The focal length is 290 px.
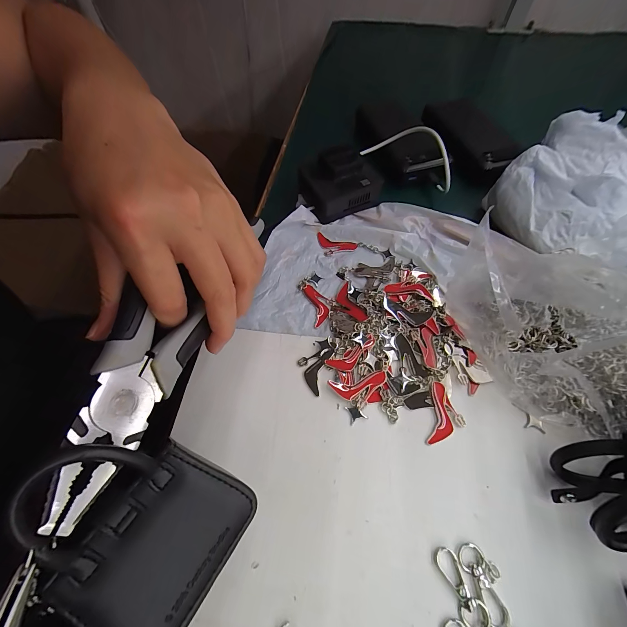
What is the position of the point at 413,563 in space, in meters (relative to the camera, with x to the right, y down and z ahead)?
(0.063, 0.158, 0.180)

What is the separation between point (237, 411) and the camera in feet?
0.73

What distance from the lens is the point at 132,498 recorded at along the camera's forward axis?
12.9 cm

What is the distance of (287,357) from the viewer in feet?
0.81

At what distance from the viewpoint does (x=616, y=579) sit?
0.17 metres

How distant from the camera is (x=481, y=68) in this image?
2.245ft

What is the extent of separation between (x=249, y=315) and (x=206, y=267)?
0.410 feet

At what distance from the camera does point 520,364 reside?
0.760 feet

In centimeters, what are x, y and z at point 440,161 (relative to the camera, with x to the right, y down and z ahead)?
(15.1, -18.1, 34.0)

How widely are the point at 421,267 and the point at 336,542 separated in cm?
24.2

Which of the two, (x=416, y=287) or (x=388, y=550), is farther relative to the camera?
(x=416, y=287)

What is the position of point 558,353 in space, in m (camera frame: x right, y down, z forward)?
(0.193, 0.031, 0.226)

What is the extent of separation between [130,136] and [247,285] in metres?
0.09

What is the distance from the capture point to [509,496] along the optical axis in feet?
0.64

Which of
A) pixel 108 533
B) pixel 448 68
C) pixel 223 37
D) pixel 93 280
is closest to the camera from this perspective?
pixel 108 533

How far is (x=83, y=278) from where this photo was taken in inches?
13.89

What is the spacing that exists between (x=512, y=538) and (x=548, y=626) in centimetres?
4.1

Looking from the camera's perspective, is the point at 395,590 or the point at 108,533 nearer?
the point at 108,533

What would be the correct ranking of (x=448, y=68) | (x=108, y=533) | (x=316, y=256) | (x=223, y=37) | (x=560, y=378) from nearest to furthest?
(x=108, y=533), (x=560, y=378), (x=316, y=256), (x=448, y=68), (x=223, y=37)

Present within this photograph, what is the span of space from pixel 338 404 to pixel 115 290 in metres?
0.17

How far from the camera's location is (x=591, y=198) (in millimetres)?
273

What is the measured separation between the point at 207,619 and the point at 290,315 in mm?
210

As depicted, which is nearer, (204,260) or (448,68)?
(204,260)
